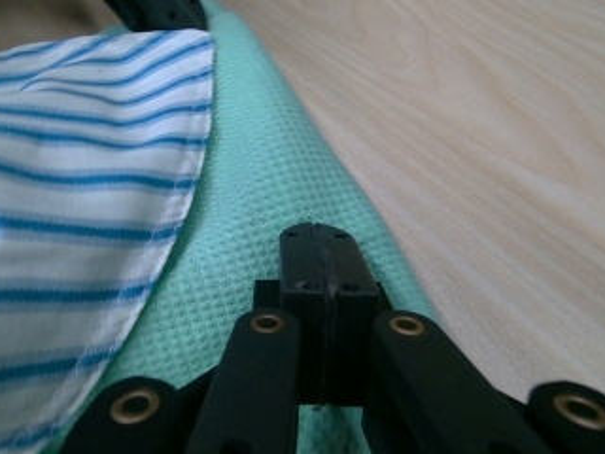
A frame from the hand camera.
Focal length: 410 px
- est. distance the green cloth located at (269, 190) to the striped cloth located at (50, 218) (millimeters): 51
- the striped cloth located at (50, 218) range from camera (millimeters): 88
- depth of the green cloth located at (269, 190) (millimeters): 102
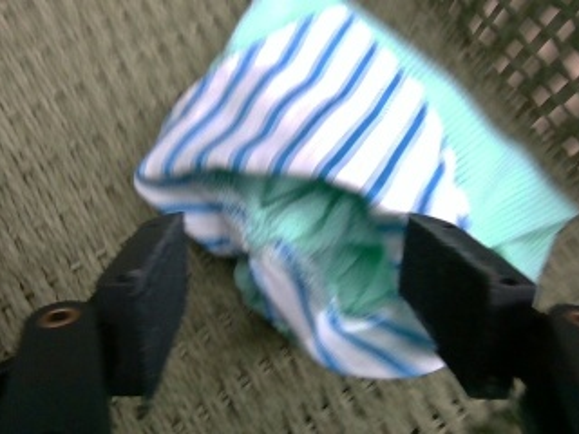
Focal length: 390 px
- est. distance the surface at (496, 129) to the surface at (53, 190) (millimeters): 209
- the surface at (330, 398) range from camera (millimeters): 162
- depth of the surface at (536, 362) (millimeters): 66
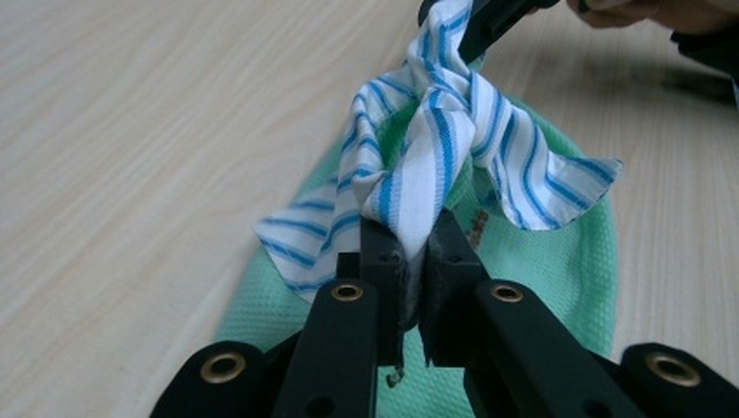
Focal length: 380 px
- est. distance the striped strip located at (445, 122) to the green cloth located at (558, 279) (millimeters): 116
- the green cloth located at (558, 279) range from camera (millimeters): 171
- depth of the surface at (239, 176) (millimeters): 189
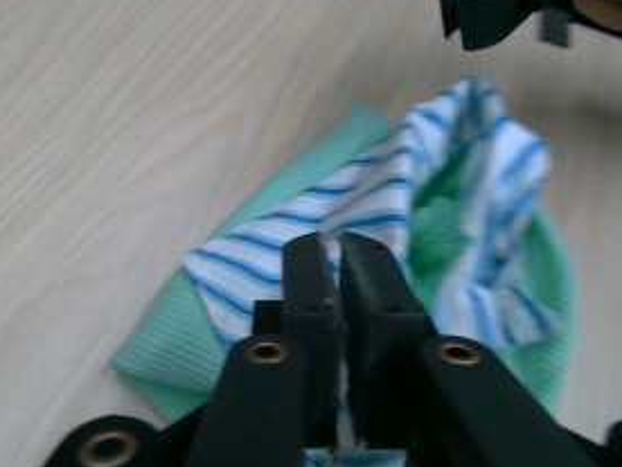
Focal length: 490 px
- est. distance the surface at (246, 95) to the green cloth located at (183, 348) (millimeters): 154
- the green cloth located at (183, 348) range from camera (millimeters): 158
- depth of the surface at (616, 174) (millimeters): 277
